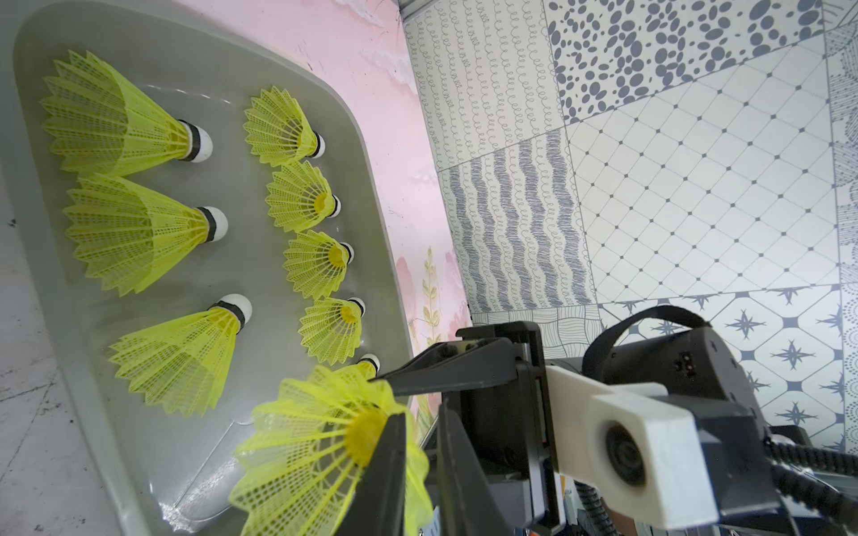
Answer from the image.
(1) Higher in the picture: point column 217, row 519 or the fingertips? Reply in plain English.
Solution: The fingertips are higher in the picture.
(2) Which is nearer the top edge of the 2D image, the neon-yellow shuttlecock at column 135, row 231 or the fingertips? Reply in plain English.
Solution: The neon-yellow shuttlecock at column 135, row 231 is nearer the top of the 2D image than the fingertips.
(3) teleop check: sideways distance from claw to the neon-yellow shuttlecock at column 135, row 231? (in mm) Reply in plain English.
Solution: 169 mm left, roughly.
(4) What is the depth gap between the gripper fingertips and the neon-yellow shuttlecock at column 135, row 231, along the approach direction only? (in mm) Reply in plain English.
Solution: 104 mm along the approach axis.
